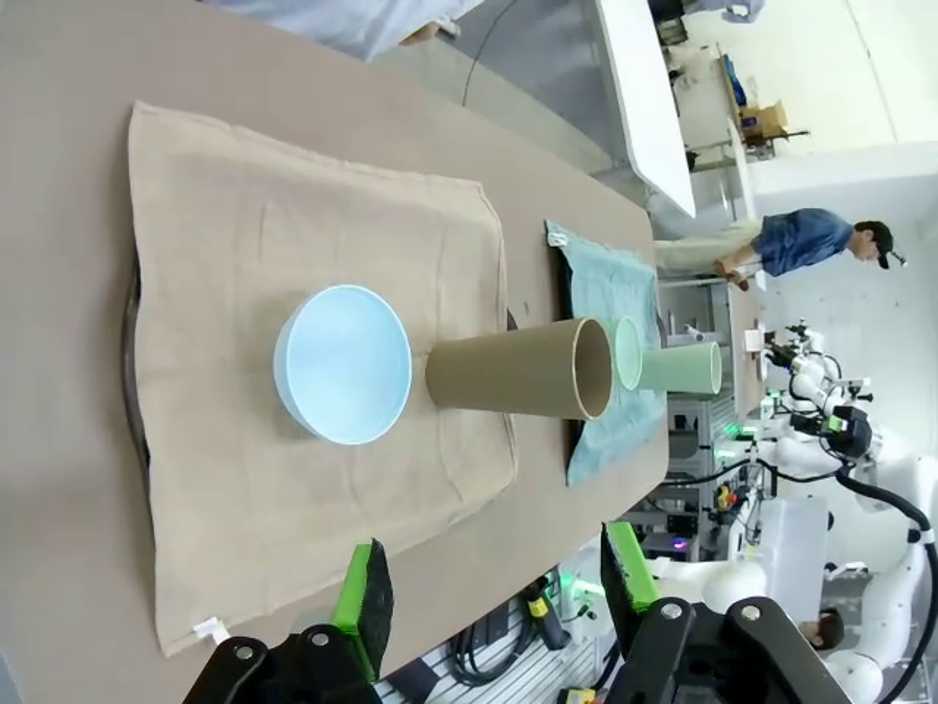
The green cup seen at 692,367 is approximately 3 inches in width.
The direct distance between the blue bowl seen at 343,373 and the green cup seen at 692,367 works out to 24 inches.
From the camera's viewpoint, the farther of the blue bowl and the green cup seen at 692,367 is the green cup.
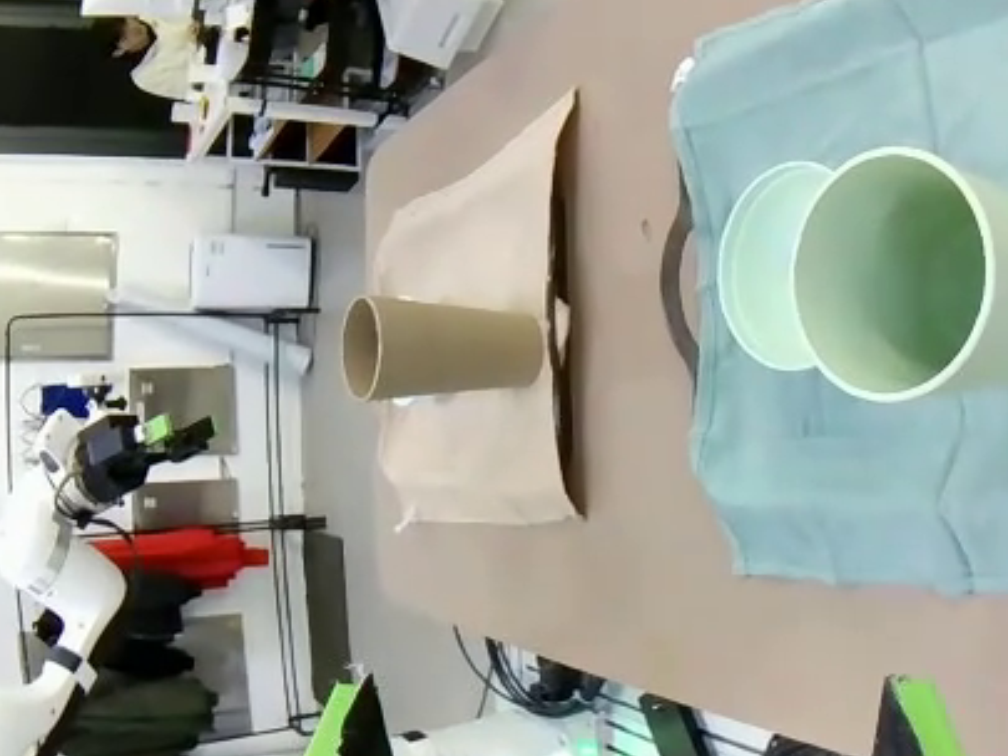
The tan cup is approximately 3 inches in width.
